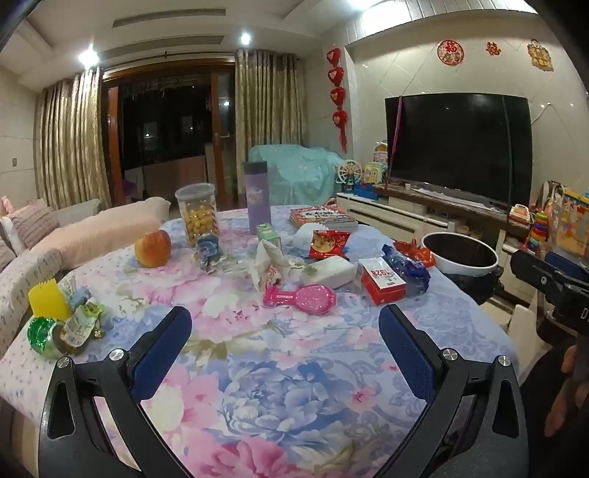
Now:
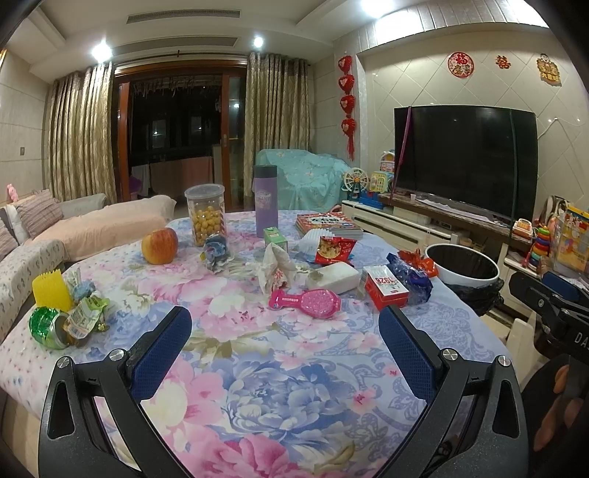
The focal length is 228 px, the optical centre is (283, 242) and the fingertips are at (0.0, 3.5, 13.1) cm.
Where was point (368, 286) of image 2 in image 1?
[364, 279]
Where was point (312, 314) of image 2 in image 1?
[308, 310]
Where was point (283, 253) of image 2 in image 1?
[275, 249]
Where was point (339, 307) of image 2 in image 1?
[335, 302]
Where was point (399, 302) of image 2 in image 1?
[396, 294]
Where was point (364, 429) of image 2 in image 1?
[364, 428]
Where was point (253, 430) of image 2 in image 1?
[250, 432]
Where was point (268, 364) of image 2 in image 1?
[264, 364]
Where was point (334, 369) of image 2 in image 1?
[331, 366]
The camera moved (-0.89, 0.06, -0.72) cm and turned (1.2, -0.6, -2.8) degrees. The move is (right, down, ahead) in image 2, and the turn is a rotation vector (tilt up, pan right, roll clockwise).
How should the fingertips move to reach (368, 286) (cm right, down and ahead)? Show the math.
In image 1: (364, 279)
Lens distortion: small
Corrected for the turn = (364, 279) rotated by (-1.2, 0.6, 2.8) degrees = (365, 288)
Shift in x = 365 - 368 = -3 px, too small to triangulate
Depth by eye ≈ 34.8 cm
Right of the camera ≈ 13.8 cm
Down from the camera ≈ 7.2 cm
From the fingertips = (right, down, depth) - fingertips = (13.8, 7.2, 34.8) - (0.0, 3.5, 13.1) = (13.8, 3.7, 21.7) cm
Between the fingers? no
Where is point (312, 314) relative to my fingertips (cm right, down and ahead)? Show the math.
In image 1: (308, 310)
Lens distortion: small
Corrected for the turn = (308, 310) rotated by (-1.2, 0.6, 2.8) degrees = (307, 317)
Shift in x = 307 - 312 = -5 px, too small to triangulate
Depth by eye ≈ 30.5 cm
Right of the camera ≈ 4.1 cm
Down from the camera ≈ 10.1 cm
From the fingertips = (right, down, depth) - fingertips = (4.1, 10.1, 30.5) - (0.0, 3.5, 13.1) = (4.1, 6.6, 17.4) cm
Between the fingers? no
